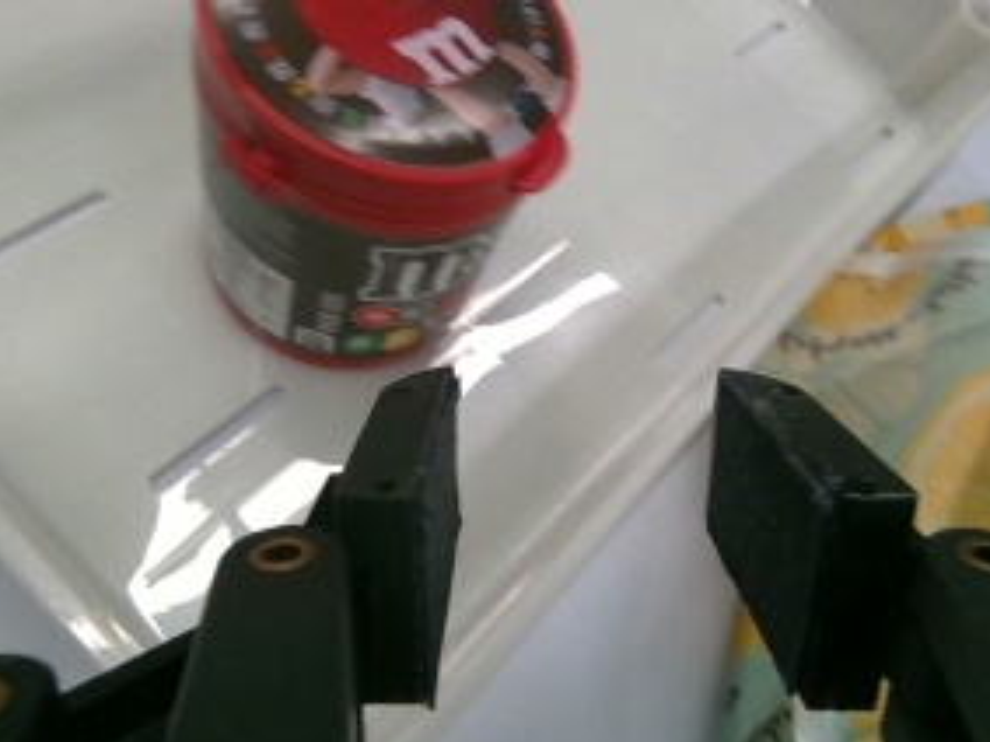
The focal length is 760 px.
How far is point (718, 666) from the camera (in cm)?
18.7
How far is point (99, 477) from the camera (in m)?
0.159
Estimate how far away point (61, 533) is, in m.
0.152
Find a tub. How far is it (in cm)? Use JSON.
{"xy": [372, 194], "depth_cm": 11.9}
